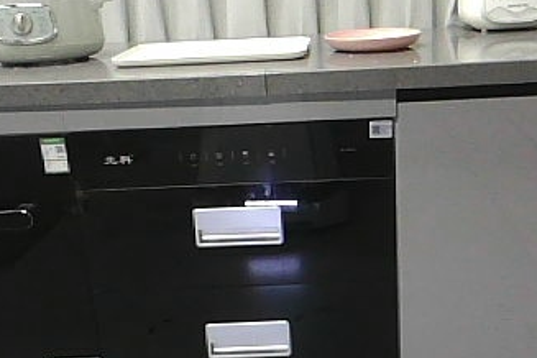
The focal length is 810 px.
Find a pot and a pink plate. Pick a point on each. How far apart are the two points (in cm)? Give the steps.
Pot: pixel (28, 27), depth: about 157.3 cm
Pink plate: pixel (357, 40), depth: about 156.7 cm
Offset across the image: about 63.3 cm
Depth offset = 157.3 - 156.7 = 0.6 cm
Straight-line distance = sqrt(offset across the image^2 + depth offset^2) = sqrt(63.3^2 + 0.6^2) = 63.3 cm
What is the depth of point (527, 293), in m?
1.552
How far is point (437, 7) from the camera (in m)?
1.988
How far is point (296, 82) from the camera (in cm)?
140.9
